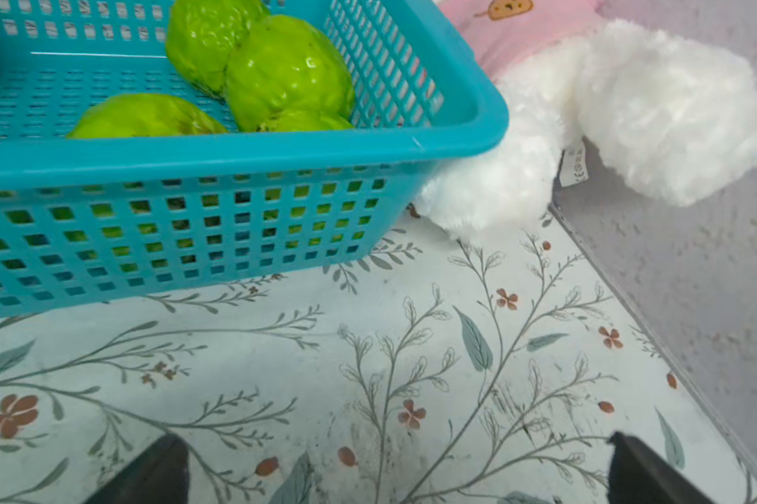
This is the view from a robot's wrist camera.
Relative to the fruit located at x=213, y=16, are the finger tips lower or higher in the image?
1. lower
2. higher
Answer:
1. lower
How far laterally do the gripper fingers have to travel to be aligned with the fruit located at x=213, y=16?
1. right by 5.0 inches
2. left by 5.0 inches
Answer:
2. left by 5.0 inches
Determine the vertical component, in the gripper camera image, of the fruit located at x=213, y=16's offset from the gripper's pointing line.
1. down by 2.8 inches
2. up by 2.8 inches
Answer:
2. up by 2.8 inches
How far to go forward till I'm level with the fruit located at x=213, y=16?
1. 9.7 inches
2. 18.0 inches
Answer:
1. 9.7 inches
